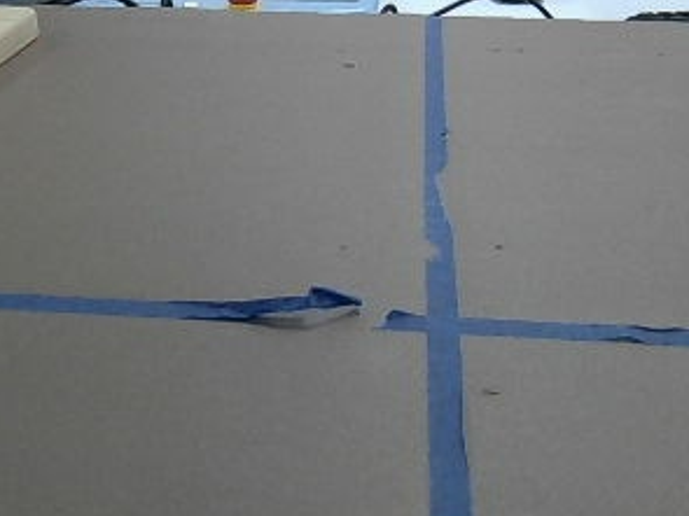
[request] How far into the scene is point (524, 78), counting from the camera?
A. 11.3 inches B. 22.7 inches C. 45.7 inches
[reply] B.
[request] How far into the scene is point (573, 307), counting from the camera?
A. 28.0 inches B. 57.0 inches C. 116.0 inches D. 13.8 inches
[reply] D.
[request] How far into the scene is point (627, 409), counting from the camera?
A. 46.0 inches B. 91.2 inches C. 23.2 inches D. 11.7 inches
[reply] D.
[request] How far into the scene is point (279, 150), counting from the camera?
A. 18.5 inches B. 13.1 inches
[reply] A.
[request] How far into the scene is point (57, 185), counting from the camera?
A. 16.8 inches B. 4.2 inches C. 8.4 inches
[reply] A.
[request] How far into the scene is point (152, 297), counting from the camera?
A. 8.7 inches B. 33.9 inches C. 13.7 inches D. 21.5 inches
[reply] C.
[request] distance from camera to point (325, 26)?
A. 108.2 inches B. 26.4 inches C. 53.5 inches
[reply] B.
